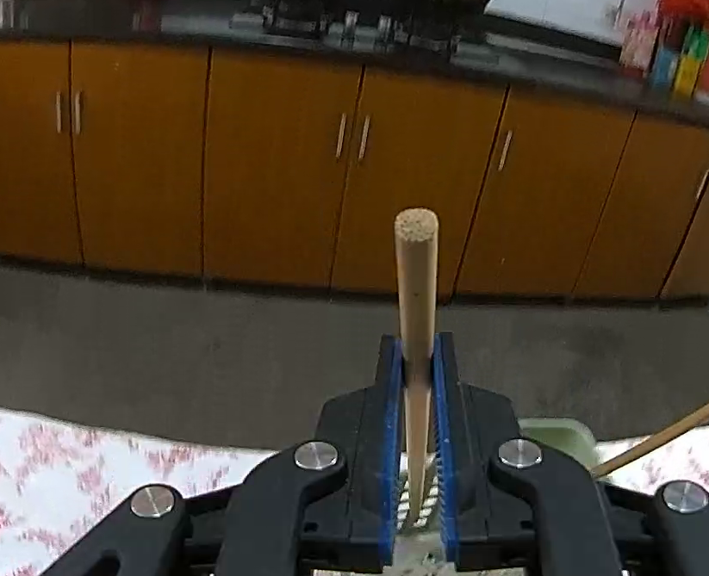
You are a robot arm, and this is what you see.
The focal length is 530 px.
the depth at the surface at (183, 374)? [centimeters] ~131 cm
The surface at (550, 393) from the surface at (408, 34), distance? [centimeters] ~109 cm
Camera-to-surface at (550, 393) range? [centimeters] ~142 cm
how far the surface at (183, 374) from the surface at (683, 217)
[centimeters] ~163 cm
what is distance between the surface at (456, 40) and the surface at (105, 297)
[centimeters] ~129 cm
